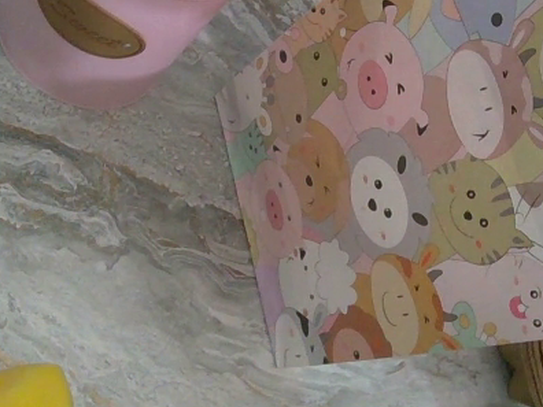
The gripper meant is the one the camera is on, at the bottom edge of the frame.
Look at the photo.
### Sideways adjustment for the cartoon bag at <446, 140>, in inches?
2.1 right

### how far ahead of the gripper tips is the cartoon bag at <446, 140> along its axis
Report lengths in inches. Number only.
7.1

